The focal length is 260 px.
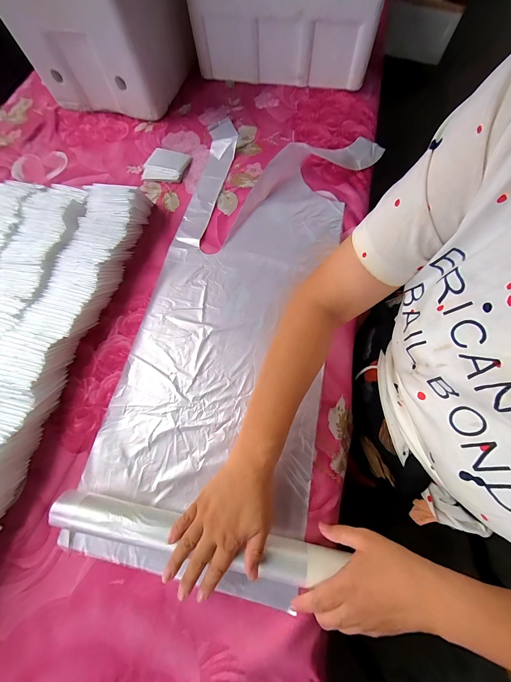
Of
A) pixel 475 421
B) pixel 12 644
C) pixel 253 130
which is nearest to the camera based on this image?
pixel 475 421

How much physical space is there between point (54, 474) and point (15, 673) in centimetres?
19.9

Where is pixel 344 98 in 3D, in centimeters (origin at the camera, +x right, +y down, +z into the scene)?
(20.7, -56.5, 59.4)

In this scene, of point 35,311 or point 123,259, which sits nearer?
point 35,311

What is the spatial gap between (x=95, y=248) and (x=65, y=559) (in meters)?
0.44

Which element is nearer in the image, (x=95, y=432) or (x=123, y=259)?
(x=95, y=432)

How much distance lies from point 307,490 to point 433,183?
0.35 meters

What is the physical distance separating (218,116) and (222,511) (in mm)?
778

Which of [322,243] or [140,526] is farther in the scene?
[322,243]

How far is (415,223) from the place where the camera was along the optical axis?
0.21 meters

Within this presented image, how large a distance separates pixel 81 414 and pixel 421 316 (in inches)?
17.79

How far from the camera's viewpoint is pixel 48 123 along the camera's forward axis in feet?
1.98

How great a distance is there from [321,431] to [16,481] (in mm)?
418

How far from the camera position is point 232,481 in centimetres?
27.6

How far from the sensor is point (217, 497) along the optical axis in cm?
28.0

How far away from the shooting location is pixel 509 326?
0.18m

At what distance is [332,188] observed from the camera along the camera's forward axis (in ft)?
1.66

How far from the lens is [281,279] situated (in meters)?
0.44

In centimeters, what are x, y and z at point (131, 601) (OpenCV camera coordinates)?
(-14.8, 31.2, 30.6)

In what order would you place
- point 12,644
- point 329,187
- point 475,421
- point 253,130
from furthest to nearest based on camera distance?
point 253,130 → point 329,187 → point 12,644 → point 475,421

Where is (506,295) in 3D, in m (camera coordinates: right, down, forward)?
(0.172, -0.031, 0.175)

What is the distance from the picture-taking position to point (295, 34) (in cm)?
53.7

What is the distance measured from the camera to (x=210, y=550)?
0.27m
